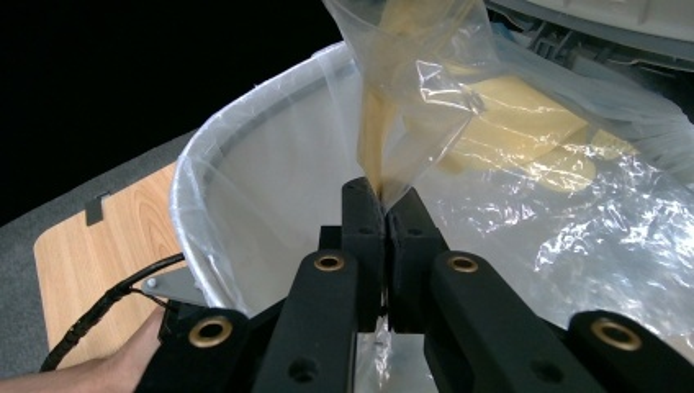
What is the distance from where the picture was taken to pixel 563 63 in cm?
18.0

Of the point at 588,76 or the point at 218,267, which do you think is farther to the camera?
the point at 588,76

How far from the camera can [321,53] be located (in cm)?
21.2

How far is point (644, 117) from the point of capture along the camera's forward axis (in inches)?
5.94

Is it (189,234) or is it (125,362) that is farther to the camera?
(125,362)

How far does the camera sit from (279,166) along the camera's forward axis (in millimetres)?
228

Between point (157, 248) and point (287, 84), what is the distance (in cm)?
33.5

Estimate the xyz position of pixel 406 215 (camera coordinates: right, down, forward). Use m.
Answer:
(0.015, 0.005, 0.091)

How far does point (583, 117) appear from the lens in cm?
17.6

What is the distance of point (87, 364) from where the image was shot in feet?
1.02

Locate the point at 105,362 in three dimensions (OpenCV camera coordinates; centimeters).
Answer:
(-21.1, 14.6, 30.9)

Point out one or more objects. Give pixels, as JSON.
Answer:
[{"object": "clear bag", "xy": [426, 99]}]

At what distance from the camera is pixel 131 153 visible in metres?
1.27

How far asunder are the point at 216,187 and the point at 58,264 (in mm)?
404

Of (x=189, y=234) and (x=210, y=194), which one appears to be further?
(x=210, y=194)

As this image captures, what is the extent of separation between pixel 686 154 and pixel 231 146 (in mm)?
200

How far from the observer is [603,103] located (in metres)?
0.16

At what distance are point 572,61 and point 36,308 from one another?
1.52 metres
